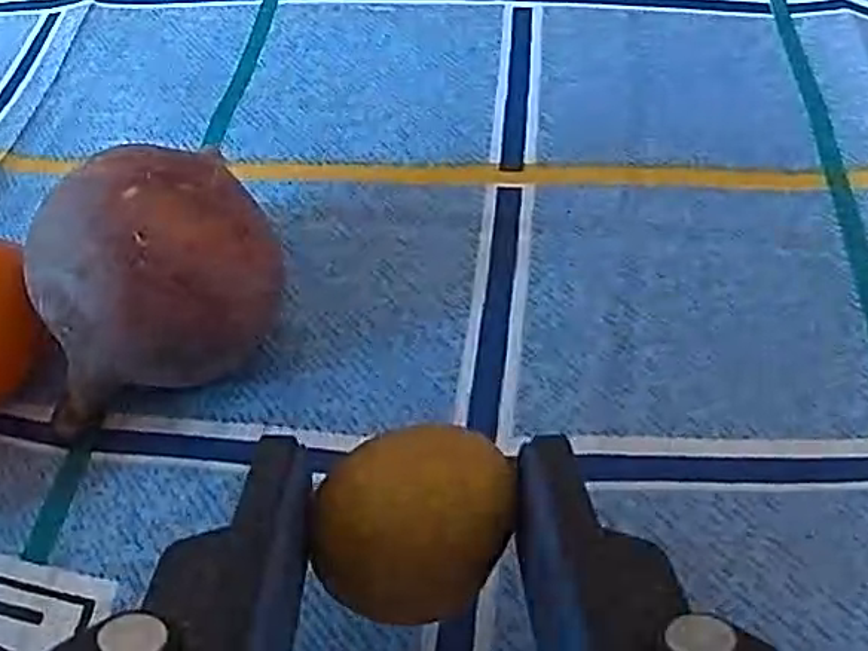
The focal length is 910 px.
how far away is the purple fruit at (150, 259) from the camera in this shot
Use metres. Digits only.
0.152
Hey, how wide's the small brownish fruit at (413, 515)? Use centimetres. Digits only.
2.4
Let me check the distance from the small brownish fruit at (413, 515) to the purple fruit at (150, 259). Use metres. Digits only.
0.069
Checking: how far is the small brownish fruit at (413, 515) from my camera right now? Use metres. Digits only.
0.109
